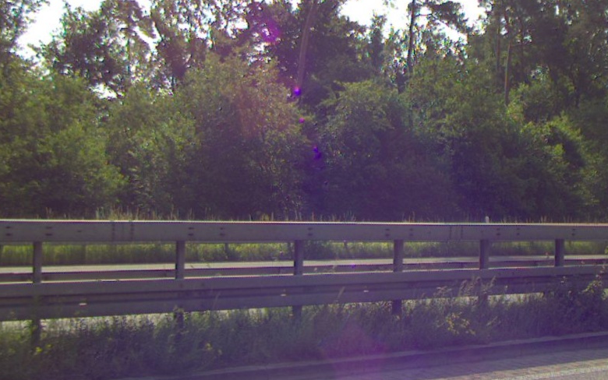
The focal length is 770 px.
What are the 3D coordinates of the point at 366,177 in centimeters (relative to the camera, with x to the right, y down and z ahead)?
(305, -60, 3715)

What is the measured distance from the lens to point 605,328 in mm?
8876

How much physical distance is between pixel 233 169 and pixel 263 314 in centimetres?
2798

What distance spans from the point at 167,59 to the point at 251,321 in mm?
49115

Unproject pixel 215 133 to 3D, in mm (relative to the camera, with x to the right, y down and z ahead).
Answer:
(-4085, -2512, 35910)

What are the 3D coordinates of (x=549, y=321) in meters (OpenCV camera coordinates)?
(2.83, 1.45, 8.69)

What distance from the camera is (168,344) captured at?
6498 mm

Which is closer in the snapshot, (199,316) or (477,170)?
(199,316)

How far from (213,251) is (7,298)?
14.8 metres

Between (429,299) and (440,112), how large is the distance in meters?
36.5

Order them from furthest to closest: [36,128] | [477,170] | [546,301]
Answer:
[477,170], [36,128], [546,301]

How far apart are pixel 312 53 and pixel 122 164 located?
17.9 m

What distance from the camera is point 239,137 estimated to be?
34.9m

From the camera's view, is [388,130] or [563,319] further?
[388,130]

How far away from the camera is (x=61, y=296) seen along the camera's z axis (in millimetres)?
6762

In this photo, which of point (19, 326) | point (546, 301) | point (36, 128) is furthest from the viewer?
point (36, 128)

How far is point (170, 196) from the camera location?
3286 centimetres

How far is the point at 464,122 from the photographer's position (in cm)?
4111

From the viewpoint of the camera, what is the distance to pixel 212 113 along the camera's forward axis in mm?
37320

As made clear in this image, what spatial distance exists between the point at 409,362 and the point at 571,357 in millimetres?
1789

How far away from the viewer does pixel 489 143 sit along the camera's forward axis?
144 feet

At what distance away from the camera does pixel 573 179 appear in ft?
155

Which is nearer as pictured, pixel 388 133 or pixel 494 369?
pixel 494 369
